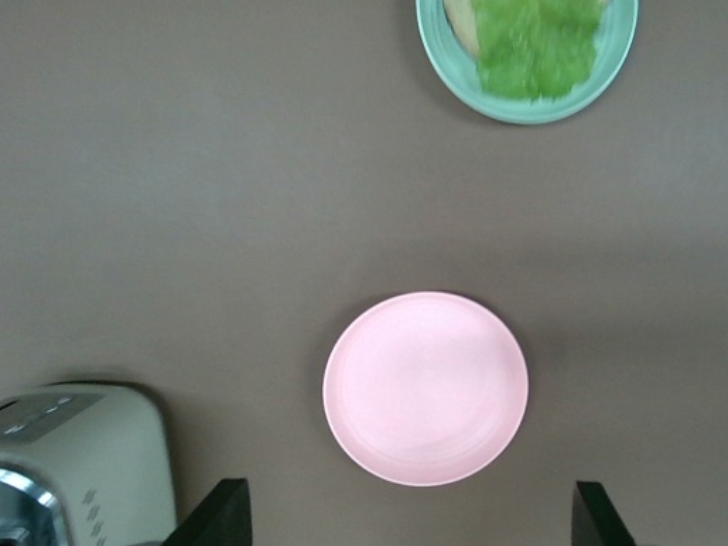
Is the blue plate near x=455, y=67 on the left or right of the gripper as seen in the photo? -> Confirmed: right.
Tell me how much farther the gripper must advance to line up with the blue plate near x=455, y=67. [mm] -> Approx. 351 mm.
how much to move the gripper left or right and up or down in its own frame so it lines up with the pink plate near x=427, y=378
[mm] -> It's 8 mm left and 43 mm down.
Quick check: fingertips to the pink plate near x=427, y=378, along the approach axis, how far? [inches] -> 15.2 in.
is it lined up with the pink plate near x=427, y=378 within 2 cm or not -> no
